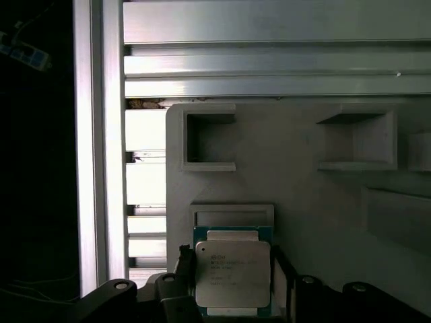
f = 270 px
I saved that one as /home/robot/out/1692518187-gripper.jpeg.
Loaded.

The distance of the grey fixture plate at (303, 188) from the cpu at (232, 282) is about 84 mm.
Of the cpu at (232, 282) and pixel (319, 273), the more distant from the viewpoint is pixel (319, 273).
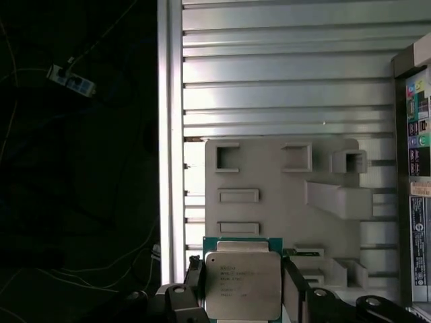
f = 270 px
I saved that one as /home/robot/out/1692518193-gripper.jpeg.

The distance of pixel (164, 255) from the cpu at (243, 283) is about 271 mm.
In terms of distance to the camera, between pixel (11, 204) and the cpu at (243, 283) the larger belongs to pixel (11, 204).
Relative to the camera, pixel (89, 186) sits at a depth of 1227 mm.
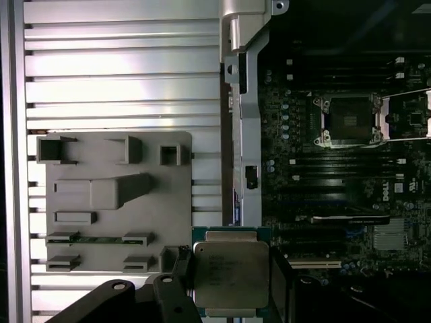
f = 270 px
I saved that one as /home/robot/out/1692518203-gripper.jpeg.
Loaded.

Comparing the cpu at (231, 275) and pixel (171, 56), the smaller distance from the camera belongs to the cpu at (231, 275).
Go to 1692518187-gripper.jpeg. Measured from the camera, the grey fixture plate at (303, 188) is 191 mm away.
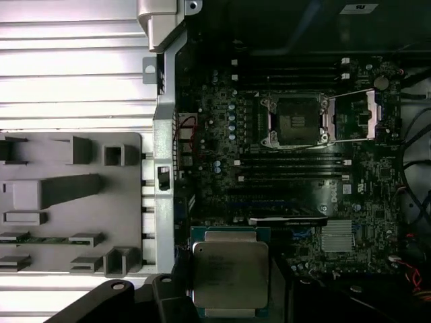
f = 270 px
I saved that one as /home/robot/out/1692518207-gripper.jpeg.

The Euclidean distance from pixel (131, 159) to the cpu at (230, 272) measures 278 mm.
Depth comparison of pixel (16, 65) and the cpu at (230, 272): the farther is pixel (16, 65).
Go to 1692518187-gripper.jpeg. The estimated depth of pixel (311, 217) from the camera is 191 mm.
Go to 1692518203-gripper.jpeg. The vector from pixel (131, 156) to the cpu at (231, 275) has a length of 263 mm.
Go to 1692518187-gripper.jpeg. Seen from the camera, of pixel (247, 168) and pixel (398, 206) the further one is pixel (247, 168).
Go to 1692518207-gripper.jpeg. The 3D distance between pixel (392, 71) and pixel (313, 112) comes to 125 mm.
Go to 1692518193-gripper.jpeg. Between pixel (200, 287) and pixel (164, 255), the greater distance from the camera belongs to pixel (164, 255).
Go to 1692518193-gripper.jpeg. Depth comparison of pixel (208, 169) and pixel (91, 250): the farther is pixel (91, 250).
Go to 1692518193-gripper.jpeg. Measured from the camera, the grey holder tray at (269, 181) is 379 mm away.
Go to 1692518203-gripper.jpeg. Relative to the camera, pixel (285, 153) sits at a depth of 373 mm.
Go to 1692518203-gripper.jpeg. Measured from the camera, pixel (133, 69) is 394 mm away.
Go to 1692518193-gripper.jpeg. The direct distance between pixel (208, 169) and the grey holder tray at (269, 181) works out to 89 mm.
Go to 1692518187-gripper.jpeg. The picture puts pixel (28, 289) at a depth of 1040 mm.
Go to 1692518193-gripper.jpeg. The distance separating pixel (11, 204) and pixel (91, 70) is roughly 742 mm.
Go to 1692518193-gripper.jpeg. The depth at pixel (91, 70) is 1221 mm.
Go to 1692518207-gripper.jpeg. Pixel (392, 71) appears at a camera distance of 365 mm.
